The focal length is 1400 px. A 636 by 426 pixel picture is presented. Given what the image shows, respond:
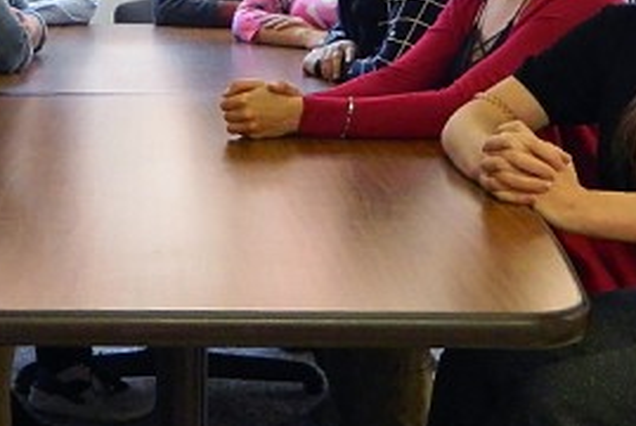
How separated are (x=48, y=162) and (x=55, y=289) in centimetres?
62

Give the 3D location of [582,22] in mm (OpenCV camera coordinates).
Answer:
(357, -259, 1925)

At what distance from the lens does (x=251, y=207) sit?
1.51 meters

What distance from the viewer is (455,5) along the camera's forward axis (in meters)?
2.34

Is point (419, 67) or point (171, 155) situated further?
point (419, 67)

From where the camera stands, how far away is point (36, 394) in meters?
3.10

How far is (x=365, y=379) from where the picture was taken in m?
2.12

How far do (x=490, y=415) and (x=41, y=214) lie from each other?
0.56 m

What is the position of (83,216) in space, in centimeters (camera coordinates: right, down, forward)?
(-25, 0, 145)

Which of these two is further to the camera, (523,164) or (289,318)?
(523,164)

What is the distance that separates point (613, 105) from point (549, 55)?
0.38 feet

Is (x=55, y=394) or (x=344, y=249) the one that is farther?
(x=55, y=394)

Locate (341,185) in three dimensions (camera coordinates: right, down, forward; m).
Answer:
(0.03, -0.03, 1.66)

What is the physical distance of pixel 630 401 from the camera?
151cm

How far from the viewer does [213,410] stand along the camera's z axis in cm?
308

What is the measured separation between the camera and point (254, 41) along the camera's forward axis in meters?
3.61

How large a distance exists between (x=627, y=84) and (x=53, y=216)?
0.78 meters

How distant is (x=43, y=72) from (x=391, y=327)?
1911 mm

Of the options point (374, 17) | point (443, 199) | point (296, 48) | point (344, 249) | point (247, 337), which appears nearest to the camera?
point (247, 337)

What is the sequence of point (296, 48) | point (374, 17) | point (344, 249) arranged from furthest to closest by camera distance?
point (296, 48) > point (374, 17) > point (344, 249)

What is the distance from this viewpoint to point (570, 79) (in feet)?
6.15

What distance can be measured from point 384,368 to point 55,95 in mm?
828

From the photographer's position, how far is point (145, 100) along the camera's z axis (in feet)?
7.95
